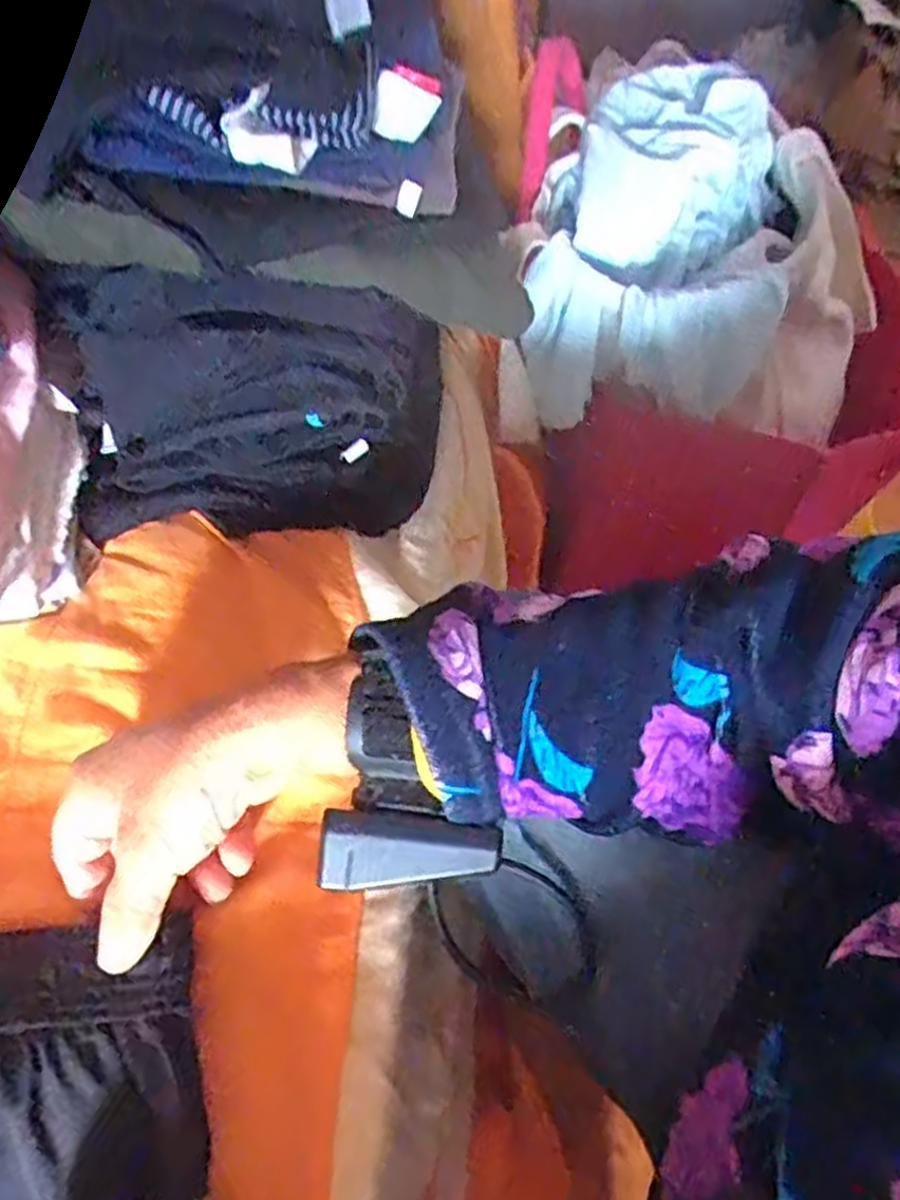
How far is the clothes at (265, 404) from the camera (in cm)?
43.9
